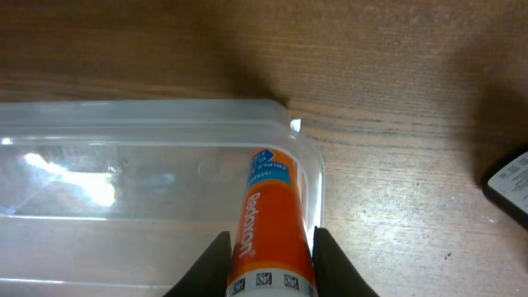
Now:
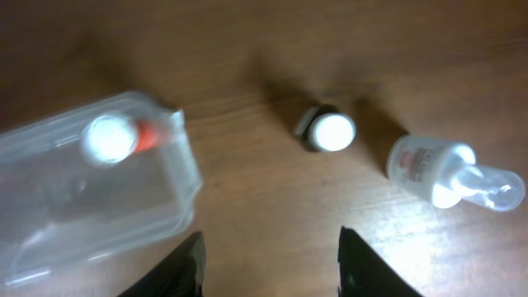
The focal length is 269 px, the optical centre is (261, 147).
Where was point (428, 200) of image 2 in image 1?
out of view
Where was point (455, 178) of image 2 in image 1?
out of view
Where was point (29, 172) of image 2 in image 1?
[38, 126]
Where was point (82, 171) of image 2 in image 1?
[119, 148]
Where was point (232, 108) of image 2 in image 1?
[377, 130]
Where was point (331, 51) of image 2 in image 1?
out of view
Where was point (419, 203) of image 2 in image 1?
out of view
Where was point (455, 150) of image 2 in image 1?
out of view
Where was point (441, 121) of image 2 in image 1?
out of view
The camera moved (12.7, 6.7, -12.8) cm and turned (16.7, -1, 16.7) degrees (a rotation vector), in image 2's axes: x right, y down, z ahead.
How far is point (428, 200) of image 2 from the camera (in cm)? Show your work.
In image 1: out of view, so can't triangulate
Depth by eye ≈ 25.2 cm
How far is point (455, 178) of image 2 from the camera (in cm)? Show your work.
In image 1: out of view, so can't triangulate
Depth by eye ≈ 22.1 cm
